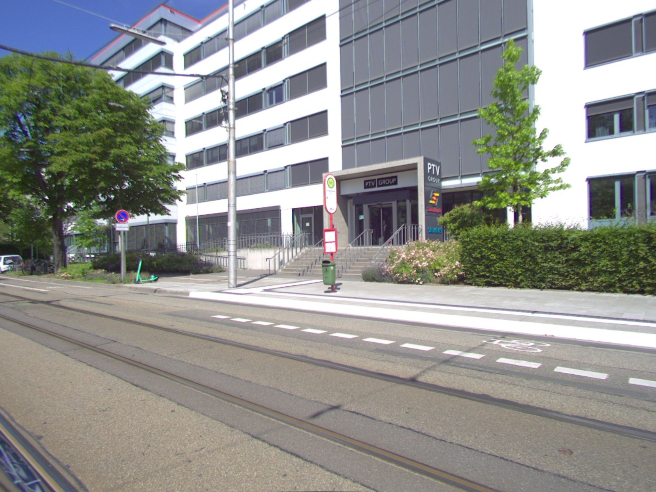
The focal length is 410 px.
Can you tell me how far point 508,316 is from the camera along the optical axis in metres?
7.89

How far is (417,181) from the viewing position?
65.3 ft

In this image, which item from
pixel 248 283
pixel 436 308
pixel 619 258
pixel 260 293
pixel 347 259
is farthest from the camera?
pixel 347 259

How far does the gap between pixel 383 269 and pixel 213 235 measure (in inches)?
1146

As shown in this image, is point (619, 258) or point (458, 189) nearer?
point (619, 258)

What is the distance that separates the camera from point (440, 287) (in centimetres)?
1304

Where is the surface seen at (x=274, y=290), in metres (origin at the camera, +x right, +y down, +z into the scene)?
(-1.83, 1.47, 13.91)

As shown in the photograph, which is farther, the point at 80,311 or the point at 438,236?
the point at 438,236

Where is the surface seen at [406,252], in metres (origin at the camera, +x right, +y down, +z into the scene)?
(2.99, 0.25, 15.67)

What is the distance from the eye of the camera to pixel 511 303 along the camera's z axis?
370 inches

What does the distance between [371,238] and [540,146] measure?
453 inches

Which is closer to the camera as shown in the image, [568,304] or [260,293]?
[568,304]

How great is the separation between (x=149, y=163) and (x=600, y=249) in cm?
2209

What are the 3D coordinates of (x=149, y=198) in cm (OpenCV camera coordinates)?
(-884, -229, 2012)

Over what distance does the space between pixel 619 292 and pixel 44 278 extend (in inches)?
1221

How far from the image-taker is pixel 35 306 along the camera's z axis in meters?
11.7

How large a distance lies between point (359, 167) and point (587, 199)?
10.6m

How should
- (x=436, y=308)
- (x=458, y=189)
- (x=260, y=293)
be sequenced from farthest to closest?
(x=458, y=189)
(x=260, y=293)
(x=436, y=308)

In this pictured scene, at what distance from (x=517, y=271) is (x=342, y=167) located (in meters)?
15.9

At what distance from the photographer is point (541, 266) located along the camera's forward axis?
11757mm

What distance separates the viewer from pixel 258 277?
66.5 feet

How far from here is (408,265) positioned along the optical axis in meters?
14.9

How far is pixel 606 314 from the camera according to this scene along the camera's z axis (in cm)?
774
